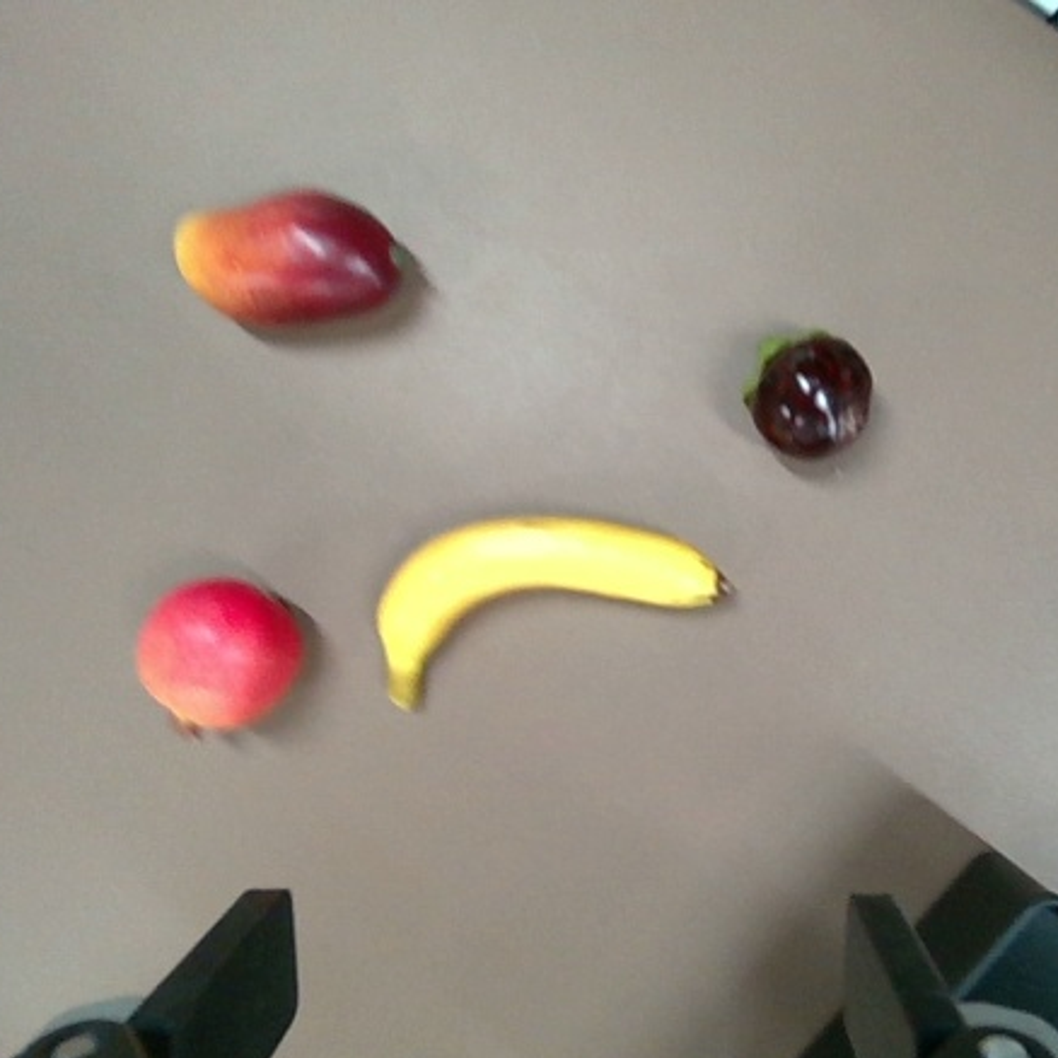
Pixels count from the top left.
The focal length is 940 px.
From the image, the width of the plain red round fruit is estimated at 8cm.
